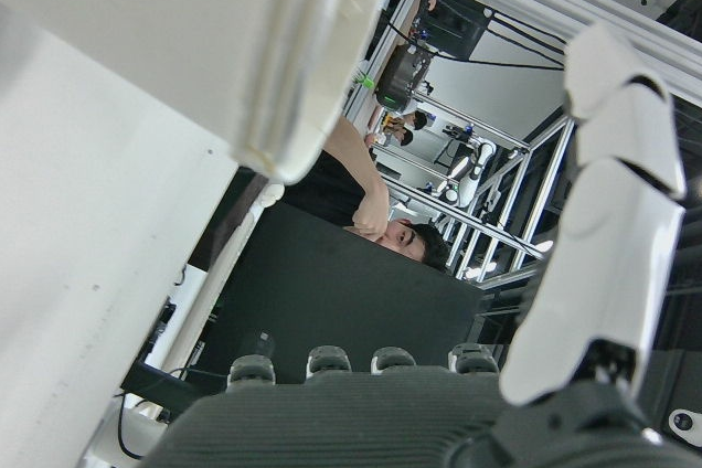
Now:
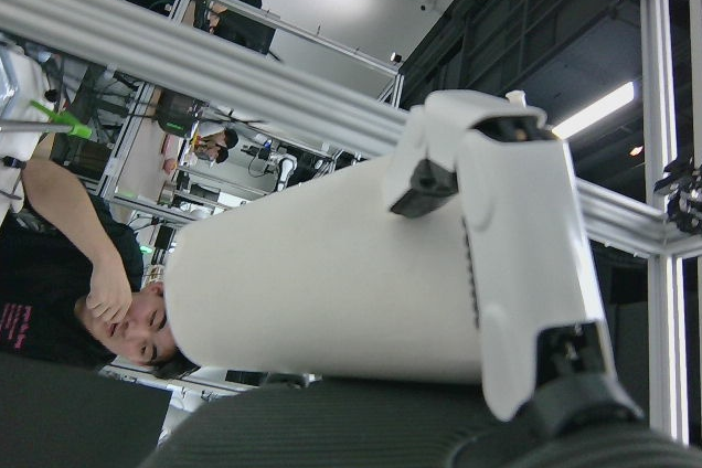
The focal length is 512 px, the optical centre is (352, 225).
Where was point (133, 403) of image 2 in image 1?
[451, 294]
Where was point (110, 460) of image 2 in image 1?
[430, 335]
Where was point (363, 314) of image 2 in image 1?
out of view
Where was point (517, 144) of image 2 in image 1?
moved
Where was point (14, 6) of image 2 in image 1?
out of view
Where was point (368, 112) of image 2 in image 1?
out of view
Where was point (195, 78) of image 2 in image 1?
[565, 20]
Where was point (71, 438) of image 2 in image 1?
[402, 310]
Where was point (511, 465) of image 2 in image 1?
on the gripper
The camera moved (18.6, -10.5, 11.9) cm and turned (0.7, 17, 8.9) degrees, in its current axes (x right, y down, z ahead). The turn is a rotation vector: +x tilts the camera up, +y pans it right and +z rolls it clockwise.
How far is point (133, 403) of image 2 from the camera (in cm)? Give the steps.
Same point in image 1: (451, 294)
Lens distortion: small
Corrected for the turn = (451, 294) rotated by (-0.7, -17, -8.9) degrees = (308, 295)
Disparity in x = 308 - 133 = 175 px
Pixels from centre = 308 - 352 = -44 px
Depth = (focal length · move right - pixels from centre · move ahead) / disparity = (512 · 18.6 - (-44) · 11.9) / 175 = (9523.2 - (-523.6)) / 175 = 10046.8 / 175 = 57.4 cm
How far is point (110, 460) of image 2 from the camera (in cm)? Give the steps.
Same point in image 1: (430, 335)
Lens distortion: small
Corrected for the turn = (430, 335) rotated by (-0.7, -17, -8.9) degrees = (294, 339)
Disparity in x = 294 - 110 = 184 px
Pixels from centre = 294 - 352 = -58 px
Depth = (focal length · move right - pixels from centre · move ahead) / disparity = (512 · 18.6 - (-58) · 11.9) / 184 = (9523.2 - (-690.2)) / 184 = 10213.4 / 184 = 55.5 cm
